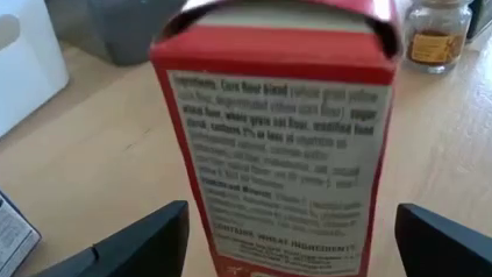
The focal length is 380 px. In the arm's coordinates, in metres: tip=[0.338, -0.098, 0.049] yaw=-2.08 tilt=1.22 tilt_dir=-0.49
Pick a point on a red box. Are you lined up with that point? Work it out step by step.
Red box: pixel (277, 49)
Going straight down, the gripper lands at: (290, 218)
Error right in the image ≈ -0.004 m
Error up in the image ≈ -0.021 m, after correcting for the viewing angle (in raw pixels, the point is above the landing spot)
Image right, in the arm's axes = (cos(yaw), sin(yaw)) = (cos(-2.08), sin(-2.08)) = (-0.487, -0.873)
Image up, in the arm's axes = (-sin(yaw), cos(yaw)) = (0.873, -0.487)
Move = error right × image right + error up × image up = -0.004 × (-0.487, -0.873) + (-0.021) × (0.873, -0.487) = (-0.016, 0.014) m
Target = tip + move = (0.338, -0.098) + (-0.016, 0.014) = (0.322, -0.084) m
Length of the move = √((-0.016)² + 0.014²) = 0.021 m
Lined up (within 0.02 m)? 0.021 ≥ 0.02, so no
